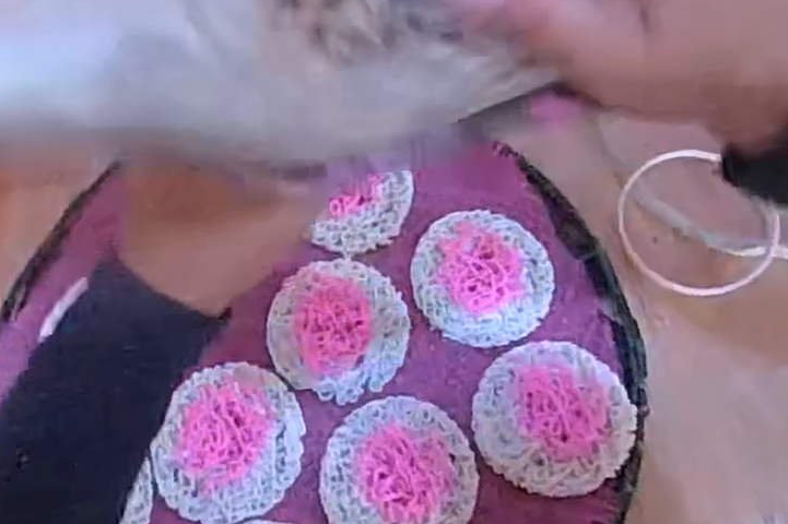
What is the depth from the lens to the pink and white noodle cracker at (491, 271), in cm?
45.9
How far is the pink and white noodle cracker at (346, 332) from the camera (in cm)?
44.6
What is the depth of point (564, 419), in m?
0.41
